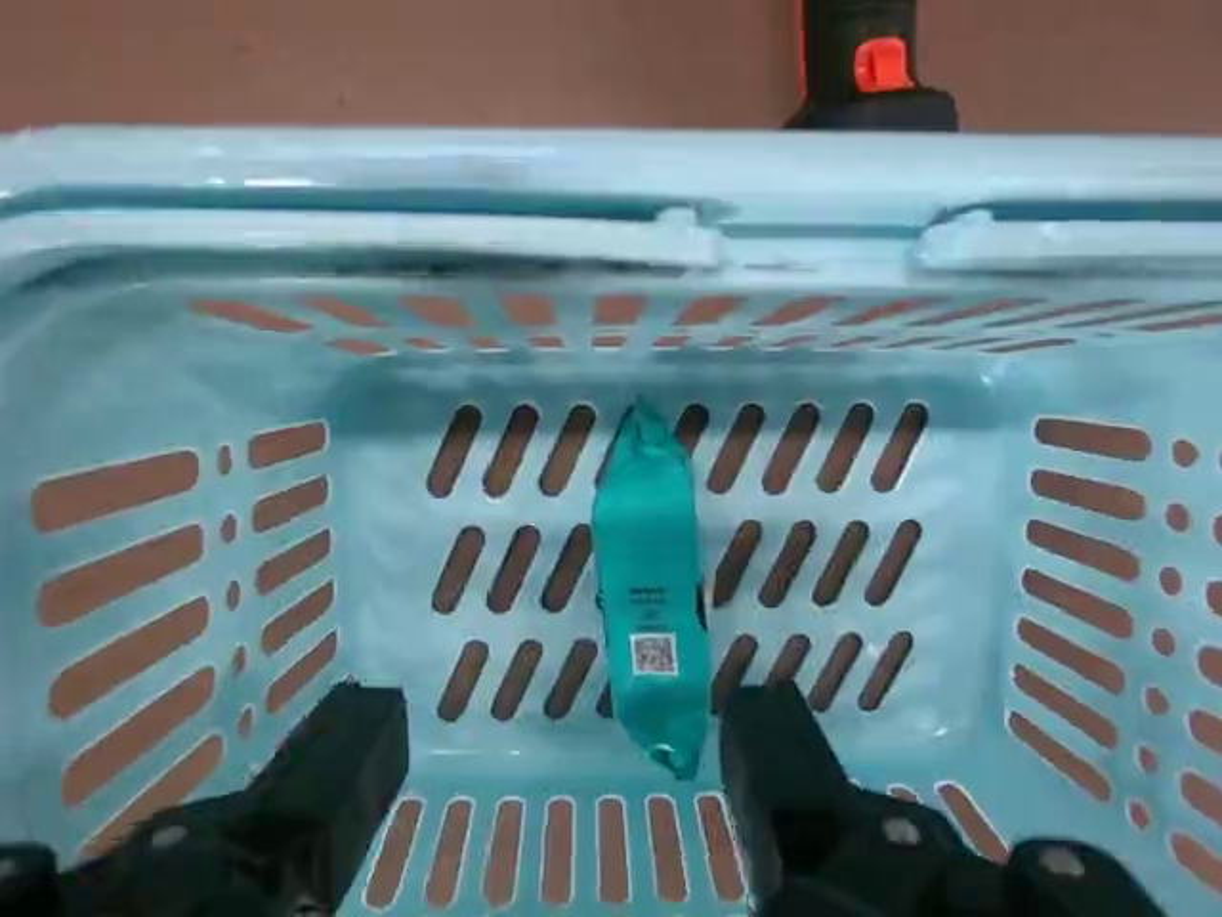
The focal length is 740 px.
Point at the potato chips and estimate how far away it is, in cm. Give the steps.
Position in the image: (646, 595)
Edge pixels: (632, 408), (667, 769)
Size in pixels = sqrt((667 - 632)**2 + (769 - 408)**2) = 363 px
Physical size ~ 13.0 cm
Depth = focal length * physical size / size in pixels = 740 * 13.0 / 363 = 26.5 cm
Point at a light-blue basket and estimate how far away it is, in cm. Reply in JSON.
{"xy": [382, 234], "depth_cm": 10.6}
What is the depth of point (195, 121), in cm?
26.3
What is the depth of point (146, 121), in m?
0.26
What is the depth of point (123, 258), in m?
0.11
